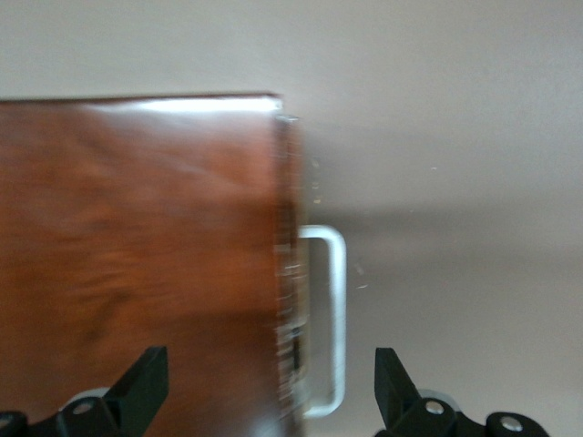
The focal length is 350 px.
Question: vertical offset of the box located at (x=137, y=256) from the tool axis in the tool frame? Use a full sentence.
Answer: From the hand camera's perspective, the box located at (x=137, y=256) is offset from the gripper centerline by 3.7 cm up.

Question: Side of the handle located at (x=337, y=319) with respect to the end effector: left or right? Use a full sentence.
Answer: For alignment with the handle located at (x=337, y=319), the direction of travel is right.

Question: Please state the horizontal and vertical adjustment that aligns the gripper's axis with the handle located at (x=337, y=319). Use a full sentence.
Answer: The alignment correction needed for the handle located at (x=337, y=319) in the gripper frame is 6.5 cm right and 8.6 cm down.

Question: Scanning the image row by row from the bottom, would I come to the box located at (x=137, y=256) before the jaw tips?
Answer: No.

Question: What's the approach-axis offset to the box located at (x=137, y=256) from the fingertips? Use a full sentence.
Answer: Looking down the gripper's axis, the fingertips are behind the box located at (x=137, y=256) by 5.3 cm.

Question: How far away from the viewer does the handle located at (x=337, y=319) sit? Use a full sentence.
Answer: The handle located at (x=337, y=319) has a depth from the camera of 45.2 cm.

